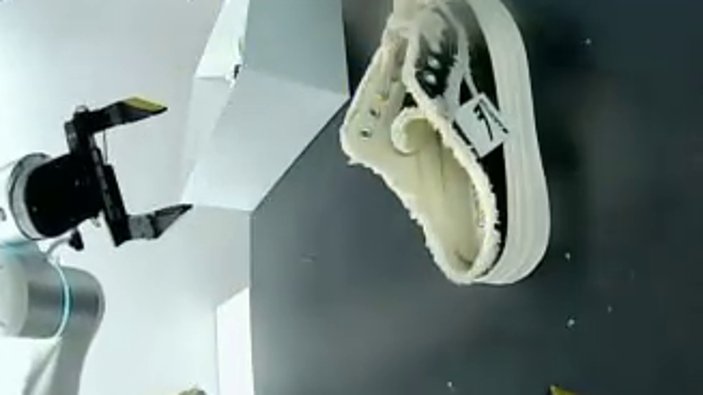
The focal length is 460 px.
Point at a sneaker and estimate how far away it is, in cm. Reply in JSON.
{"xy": [452, 140], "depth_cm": 25.5}
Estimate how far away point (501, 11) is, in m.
0.310
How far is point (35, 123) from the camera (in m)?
1.329
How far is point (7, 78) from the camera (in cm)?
127.8
